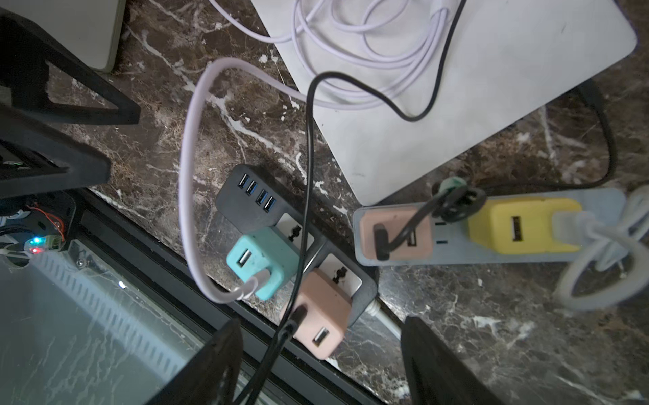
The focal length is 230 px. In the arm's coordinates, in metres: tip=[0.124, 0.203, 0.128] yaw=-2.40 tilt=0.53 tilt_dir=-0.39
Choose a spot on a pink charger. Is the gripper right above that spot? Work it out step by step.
Pink charger: pixel (322, 312)
Where the gripper would land: (351, 270)
Error right in the image ≈ -0.011 m
Error up in the image ≈ -0.013 m
Image right, in the arm's axes = (cos(yaw), sin(yaw)) = (cos(-2.40), sin(-2.40)) = (-0.737, -0.675)
Image up, in the arm's axes = (-sin(yaw), cos(yaw)) = (0.675, -0.737)
Move = error right × image right + error up × image up = -0.011 × (-0.737, -0.675) + (-0.013) × (0.675, -0.737) = (-0.001, 0.017) m
Target = tip + move = (0.124, 0.203) + (-0.001, 0.017) = (0.123, 0.220) m
Distance to move = √((-0.001)² + 0.017²) = 0.017 m
Lined up (within 0.02 m)? 0.017 < 0.02, so yes
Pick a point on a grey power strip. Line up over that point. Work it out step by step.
Grey power strip: pixel (453, 245)
Where the gripper would land: (351, 270)
Error right in the image ≈ 0.075 m
Error up in the image ≈ 0.022 m
Image right, in the arm's axes = (cos(yaw), sin(yaw)) = (cos(-2.40), sin(-2.40)) = (-0.737, -0.675)
Image up, in the arm's axes = (-sin(yaw), cos(yaw)) = (0.675, -0.737)
Move = error right × image right + error up × image up = 0.075 × (-0.737, -0.675) + 0.022 × (0.675, -0.737) = (-0.040, -0.067) m
Target = tip + move = (0.124, 0.203) + (-0.040, -0.067) = (0.084, 0.136) m
Distance to move = √((-0.040)² + (-0.067)²) = 0.078 m
Lined up before the move (within 0.02 m)? 0.078 ≥ 0.02, so no
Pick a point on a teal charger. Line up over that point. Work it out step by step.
Teal charger: pixel (259, 259)
Where the gripper would land: (351, 270)
Error right in the image ≈ -0.054 m
Error up in the image ≈ 0.016 m
Image right, in the arm's axes = (cos(yaw), sin(yaw)) = (cos(-2.40), sin(-2.40)) = (-0.737, -0.675)
Image up, in the arm's axes = (-sin(yaw), cos(yaw)) = (0.675, -0.737)
Move = error right × image right + error up × image up = -0.054 × (-0.737, -0.675) + 0.016 × (0.675, -0.737) = (0.051, 0.025) m
Target = tip + move = (0.124, 0.203) + (0.051, 0.025) = (0.175, 0.228) m
Distance to move = √(0.051² + 0.025²) = 0.057 m
Lined up before the move (within 0.02 m)? 0.057 ≥ 0.02, so no
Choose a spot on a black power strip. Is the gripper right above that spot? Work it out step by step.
Black power strip: pixel (252, 199)
Where the gripper would land: (351, 270)
Error right in the image ≈ -0.087 m
Error up in the image ≈ 0.053 m
Image right, in the arm's axes = (cos(yaw), sin(yaw)) = (cos(-2.40), sin(-2.40)) = (-0.737, -0.675)
Image up, in the arm's axes = (-sin(yaw), cos(yaw)) = (0.675, -0.737)
Move = error right × image right + error up × image up = -0.087 × (-0.737, -0.675) + 0.053 × (0.675, -0.737) = (0.100, 0.020) m
Target = tip + move = (0.124, 0.203) + (0.100, 0.020) = (0.224, 0.223) m
Distance to move = √(0.100² + 0.020²) = 0.102 m
Lined up (within 0.02 m)? 0.102 ≥ 0.02, so no
